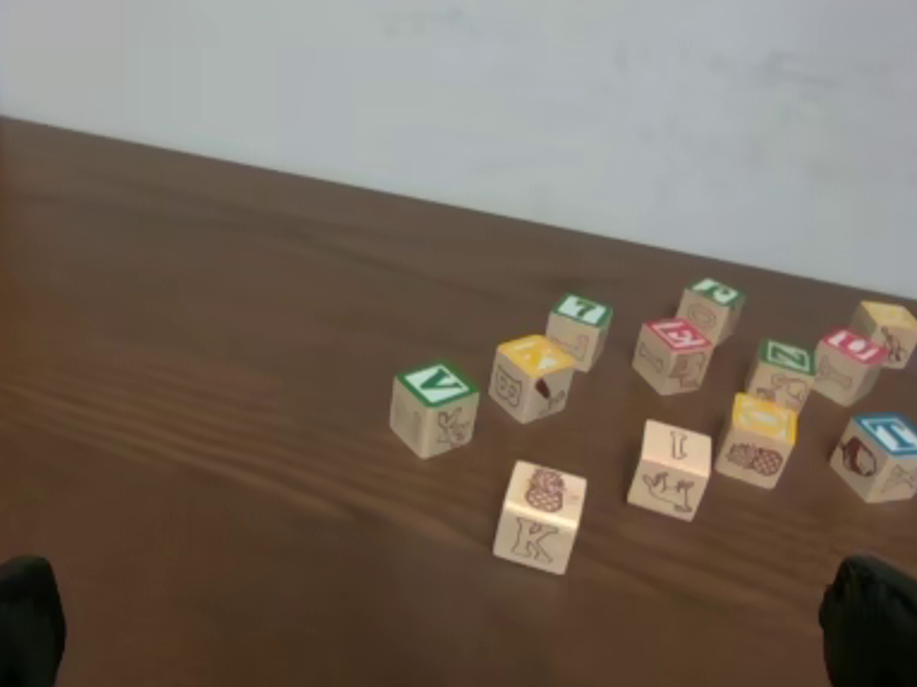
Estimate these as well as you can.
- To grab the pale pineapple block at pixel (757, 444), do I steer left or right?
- Right.
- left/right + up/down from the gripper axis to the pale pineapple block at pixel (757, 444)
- The gripper should go 15.2 cm to the right and 14.0 cm down.
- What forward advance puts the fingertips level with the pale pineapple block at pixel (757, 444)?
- 23.5 cm along the approach axis.
